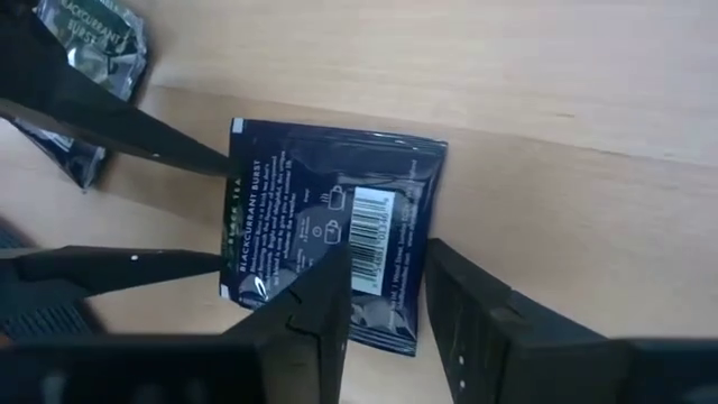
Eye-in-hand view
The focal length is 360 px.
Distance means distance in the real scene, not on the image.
the spot at <577, 145> distance from the spot at <572, 260>:
1.1 in
closer: the spot at <166, 54> or the spot at <677, 118>:
the spot at <677, 118>
viewer distance to the spot at <199, 235>:
5.1 in
